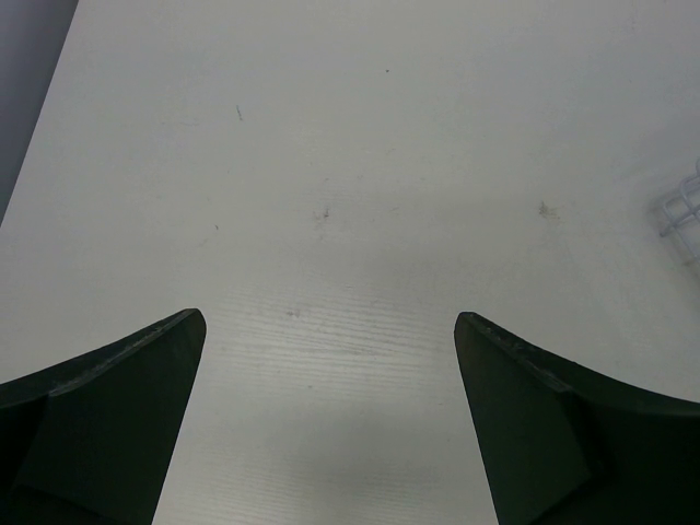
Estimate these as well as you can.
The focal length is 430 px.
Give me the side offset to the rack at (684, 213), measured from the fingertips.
29.6 cm right.

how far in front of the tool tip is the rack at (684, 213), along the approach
18.8 cm.

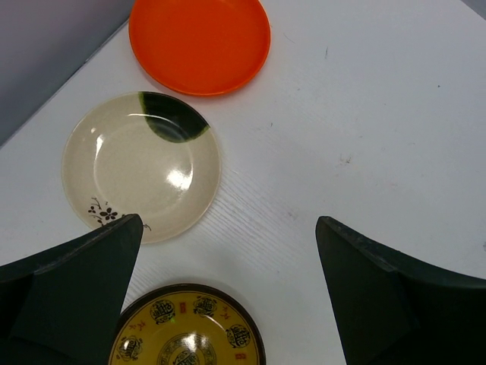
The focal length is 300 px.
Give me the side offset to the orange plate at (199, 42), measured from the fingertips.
4.1 cm left.

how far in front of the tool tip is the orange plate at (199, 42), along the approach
24.9 cm.

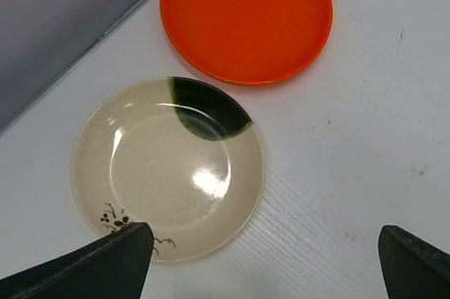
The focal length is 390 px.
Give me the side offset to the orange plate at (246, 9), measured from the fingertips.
2.6 cm left.

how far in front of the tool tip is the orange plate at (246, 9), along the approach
26.4 cm.

